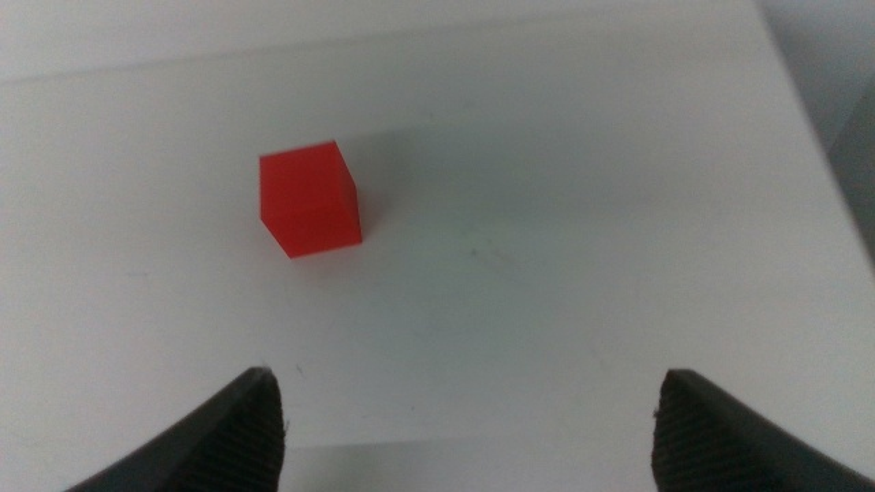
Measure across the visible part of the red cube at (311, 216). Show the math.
Real span ≈ 6.9 cm
Edges: (297, 149), (319, 253)
Span in pixels = √((319 - 297)² + (253 - 149)²) = 106 px
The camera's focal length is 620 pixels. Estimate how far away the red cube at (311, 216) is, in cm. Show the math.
Depth = focal length · real span / span in pixels = 620 · 6.9 / 106 = 40.4 cm
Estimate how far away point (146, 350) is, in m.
0.390
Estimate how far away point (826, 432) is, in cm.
31.9
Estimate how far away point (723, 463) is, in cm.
9.4
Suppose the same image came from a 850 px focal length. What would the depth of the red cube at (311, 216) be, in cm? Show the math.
Depth = focal length · real span / span in pixels = 850 · 6.9 / 106 = 55.3 cm
